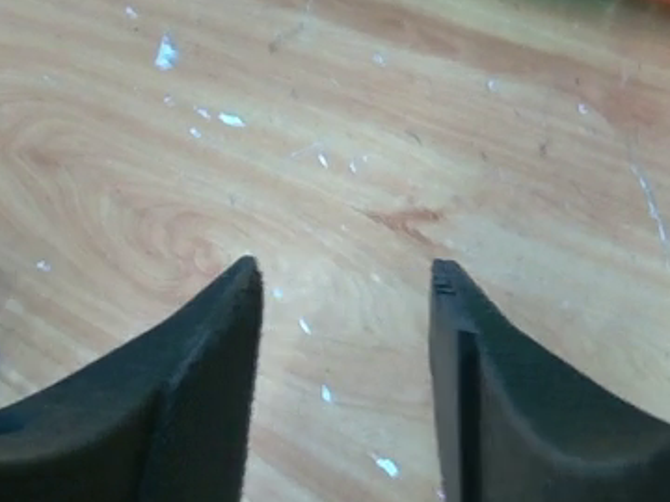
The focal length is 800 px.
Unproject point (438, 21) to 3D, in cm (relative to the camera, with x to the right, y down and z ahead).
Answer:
(3.5, -7.8, 26.4)

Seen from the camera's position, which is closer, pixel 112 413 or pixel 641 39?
pixel 112 413

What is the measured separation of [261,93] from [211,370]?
7.18 inches

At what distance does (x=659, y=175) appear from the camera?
0.739 feet

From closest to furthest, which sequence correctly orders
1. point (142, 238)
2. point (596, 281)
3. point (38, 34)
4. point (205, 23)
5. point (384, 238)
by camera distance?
point (596, 281)
point (384, 238)
point (142, 238)
point (205, 23)
point (38, 34)

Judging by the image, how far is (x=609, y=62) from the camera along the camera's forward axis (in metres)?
0.242

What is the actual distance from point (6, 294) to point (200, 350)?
193mm

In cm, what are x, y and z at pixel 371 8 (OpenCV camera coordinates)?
(1.3, -8.5, 27.3)

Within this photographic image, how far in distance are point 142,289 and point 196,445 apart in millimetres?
167

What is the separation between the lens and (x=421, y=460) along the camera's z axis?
21.7cm

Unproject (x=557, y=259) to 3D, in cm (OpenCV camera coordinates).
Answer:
(6.3, 0.2, 22.5)

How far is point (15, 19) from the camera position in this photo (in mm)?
318

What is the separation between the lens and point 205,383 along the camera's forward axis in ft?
0.335

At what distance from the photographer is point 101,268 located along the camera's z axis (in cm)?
26.6

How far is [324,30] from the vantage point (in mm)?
276

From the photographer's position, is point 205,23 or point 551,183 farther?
point 205,23

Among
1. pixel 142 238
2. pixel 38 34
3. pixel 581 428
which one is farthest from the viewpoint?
pixel 38 34

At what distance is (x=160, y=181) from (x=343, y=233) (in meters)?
0.068

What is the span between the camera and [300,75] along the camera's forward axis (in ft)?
0.890

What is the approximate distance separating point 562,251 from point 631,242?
1.9 cm

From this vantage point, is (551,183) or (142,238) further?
(142,238)

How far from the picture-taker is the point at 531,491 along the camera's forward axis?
0.187ft
